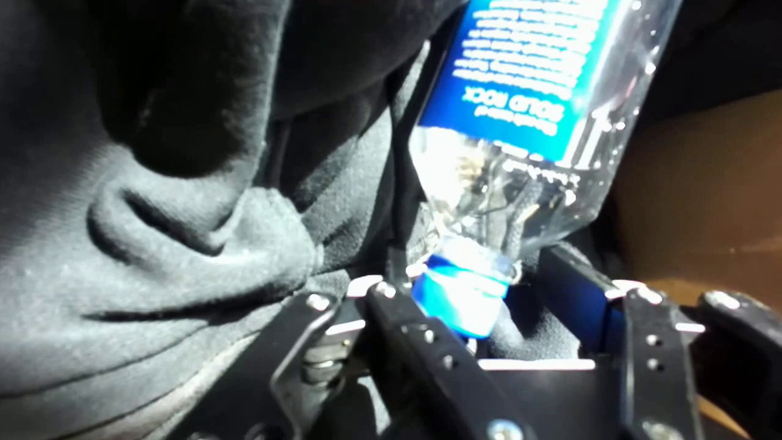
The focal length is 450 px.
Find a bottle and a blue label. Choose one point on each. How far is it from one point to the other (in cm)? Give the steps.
Bottle: at (522, 130), depth ≈ 12.2 cm
Blue label: at (511, 92), depth ≈ 12.3 cm
Difference across the image ≈ 1.1 cm
Depth difference = 12.3 - 12.2 = 0.1 cm
Total distance = √(difference across the image² + depth difference²) = √(1.1² + 0.1²) = 1.1 cm
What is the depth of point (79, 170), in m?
0.108
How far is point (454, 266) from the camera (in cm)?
13.4
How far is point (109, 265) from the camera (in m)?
0.113
